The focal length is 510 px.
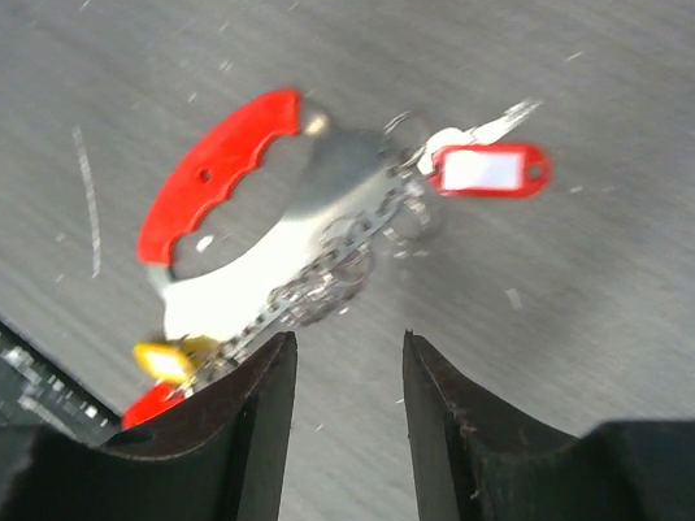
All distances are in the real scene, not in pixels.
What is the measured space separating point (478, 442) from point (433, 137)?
170 mm

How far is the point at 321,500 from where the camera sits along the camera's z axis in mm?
252

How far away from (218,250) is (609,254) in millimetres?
177

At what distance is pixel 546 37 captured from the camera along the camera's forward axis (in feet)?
0.662

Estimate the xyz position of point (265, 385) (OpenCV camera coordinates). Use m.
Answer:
(-0.016, 0.025, 0.101)

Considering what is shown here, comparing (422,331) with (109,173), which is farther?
(109,173)

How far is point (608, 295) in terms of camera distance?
203mm

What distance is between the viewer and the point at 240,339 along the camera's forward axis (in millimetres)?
256

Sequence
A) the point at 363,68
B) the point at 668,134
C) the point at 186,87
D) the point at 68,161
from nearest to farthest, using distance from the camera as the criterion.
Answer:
the point at 668,134
the point at 363,68
the point at 186,87
the point at 68,161

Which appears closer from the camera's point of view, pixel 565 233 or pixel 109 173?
pixel 565 233

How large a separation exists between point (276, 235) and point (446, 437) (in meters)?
0.179

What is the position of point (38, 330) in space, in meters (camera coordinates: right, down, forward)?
(-0.181, 0.041, 0.297)

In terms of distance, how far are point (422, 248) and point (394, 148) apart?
4.5cm

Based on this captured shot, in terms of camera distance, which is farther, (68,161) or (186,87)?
(68,161)

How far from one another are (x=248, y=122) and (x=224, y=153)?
19 mm

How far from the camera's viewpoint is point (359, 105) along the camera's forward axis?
227 mm

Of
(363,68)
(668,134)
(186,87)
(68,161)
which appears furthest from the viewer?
(68,161)

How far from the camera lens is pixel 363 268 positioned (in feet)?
0.766

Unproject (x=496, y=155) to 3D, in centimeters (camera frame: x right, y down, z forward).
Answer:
(6.1, -4.3, 21.0)

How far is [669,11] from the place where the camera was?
7.42 inches

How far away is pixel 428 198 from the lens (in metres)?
0.222

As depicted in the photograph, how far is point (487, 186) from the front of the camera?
0.212m

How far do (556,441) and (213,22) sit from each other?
0.240 m
